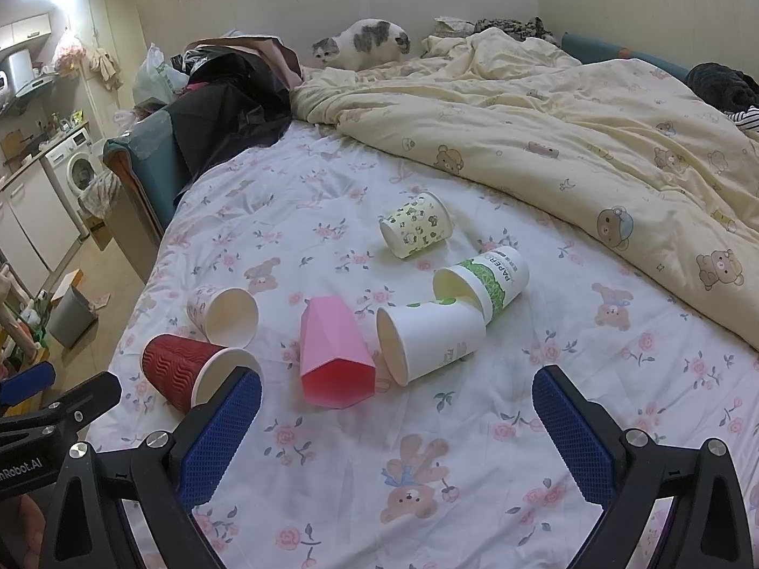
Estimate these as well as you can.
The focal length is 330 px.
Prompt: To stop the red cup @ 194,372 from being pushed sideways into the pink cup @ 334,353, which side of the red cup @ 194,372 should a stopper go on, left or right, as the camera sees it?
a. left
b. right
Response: b.

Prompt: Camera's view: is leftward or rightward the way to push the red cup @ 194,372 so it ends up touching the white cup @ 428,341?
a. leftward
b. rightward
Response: b.

